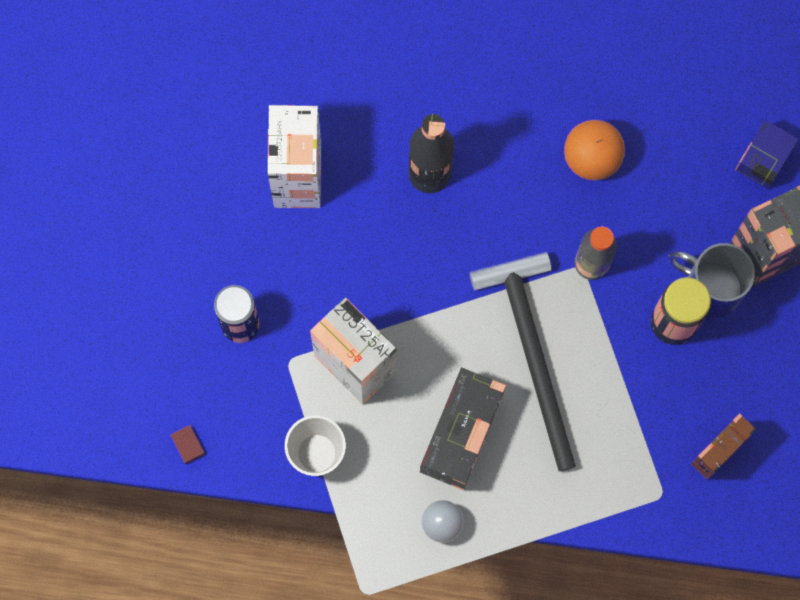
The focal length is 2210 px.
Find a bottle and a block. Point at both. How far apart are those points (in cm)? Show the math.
Bottle: pixel (595, 253), depth ≈ 295.8 cm
Block: pixel (187, 444), depth ≈ 300.6 cm
Offset across the image ≈ 60.7 cm
Depth offset = 300.6 − 295.8 = 4.8 cm
Total distance = √(offset across the image² + depth offset²) = √(60.7² + 4.8²) = 60.9 cm
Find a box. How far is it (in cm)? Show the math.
Location: (766, 154)
Opposite edges: (751, 179), (781, 129)
Size in pixels = √((781 − 751)² + (179 − 129)²) = 58 px
Actual size ≈ 8.0 cm
Distance from the camera = focal length × actual size / size in pixels = 2210 × 8.0 / 58 = 304.8 cm
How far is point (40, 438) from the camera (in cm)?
302.3
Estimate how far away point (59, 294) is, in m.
3.066
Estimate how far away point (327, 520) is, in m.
3.601
